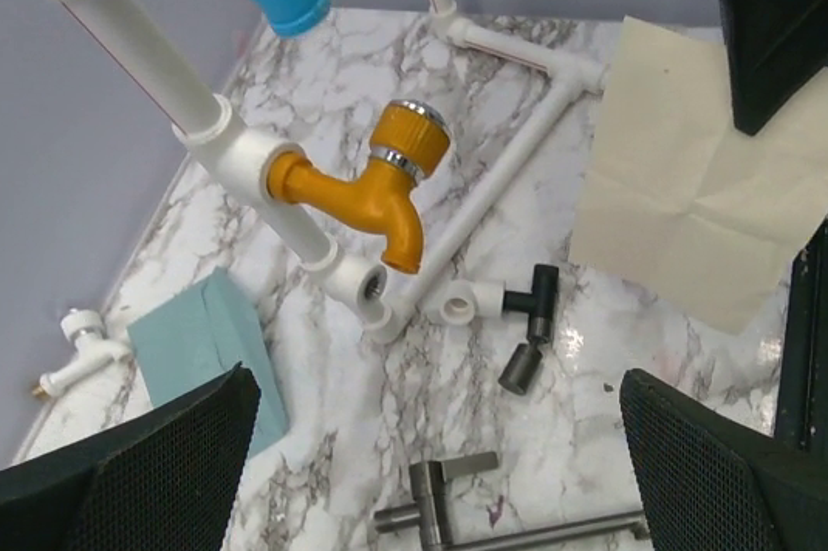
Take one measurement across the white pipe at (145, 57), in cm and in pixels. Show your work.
True span ~ 2.1 cm
Opposite edges: (129, 72), (166, 40)
Apparent span = sqrt((166 - 129)**2 + (72 - 40)**2) = 49 px
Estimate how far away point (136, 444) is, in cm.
9.7
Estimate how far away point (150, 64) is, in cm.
26.1
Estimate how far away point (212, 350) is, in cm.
63.8
